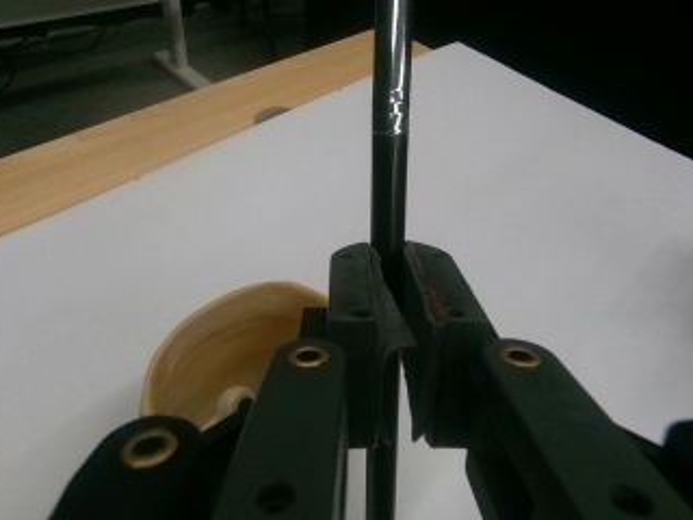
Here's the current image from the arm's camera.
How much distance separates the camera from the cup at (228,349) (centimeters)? Around 19.2 cm
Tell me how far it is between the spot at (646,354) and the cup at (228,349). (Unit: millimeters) Around 244 mm
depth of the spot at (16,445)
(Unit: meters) Around 0.197 m
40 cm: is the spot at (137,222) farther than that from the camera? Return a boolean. False
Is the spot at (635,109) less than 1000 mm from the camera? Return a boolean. True
